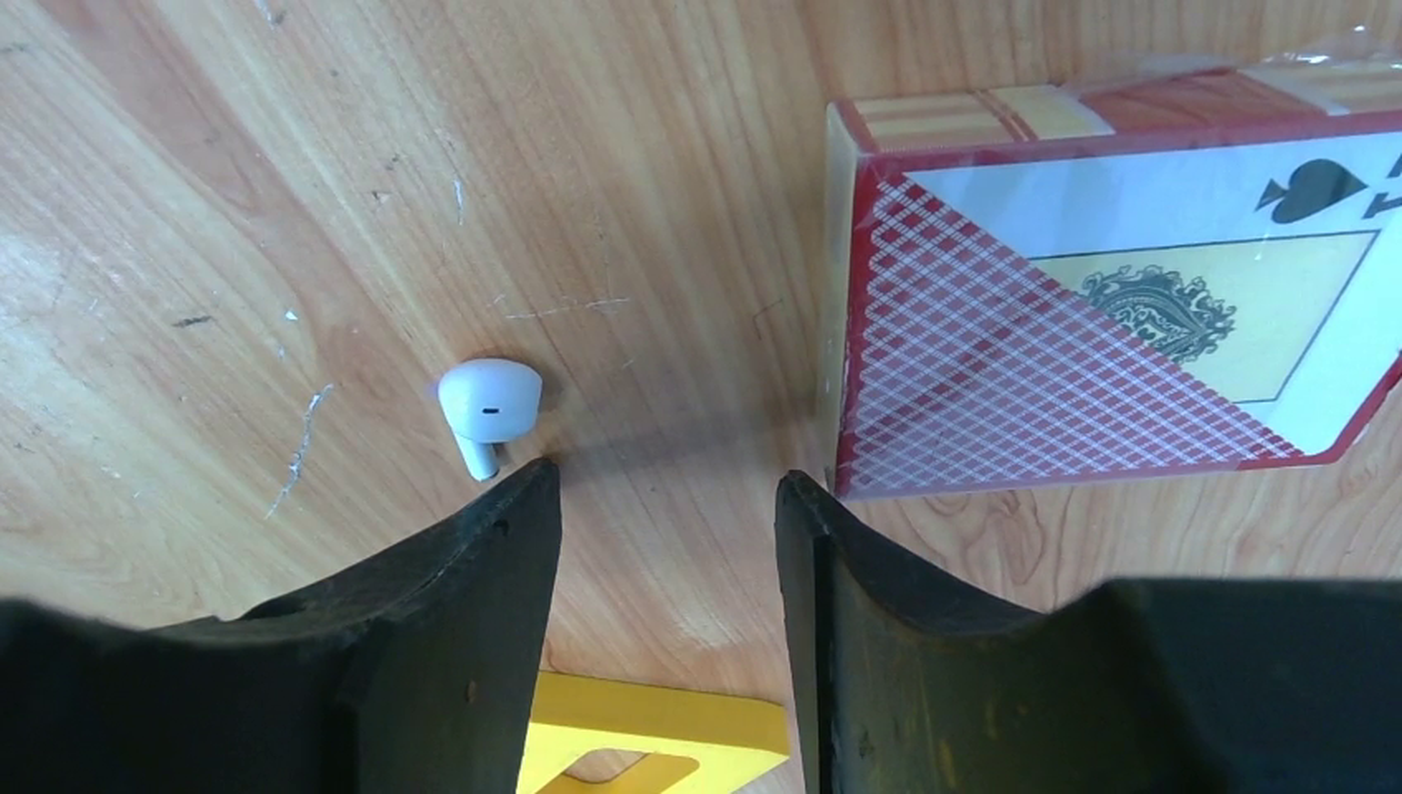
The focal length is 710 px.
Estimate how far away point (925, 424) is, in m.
0.117
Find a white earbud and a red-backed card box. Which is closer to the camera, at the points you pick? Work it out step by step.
White earbud: at (488, 387), depth ≈ 12.9 cm
Red-backed card box: at (1111, 313), depth ≈ 10.4 cm
Compare the depths: 10.4 < 12.9
Answer: red-backed card box
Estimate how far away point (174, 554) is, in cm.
16.5
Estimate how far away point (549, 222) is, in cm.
11.4
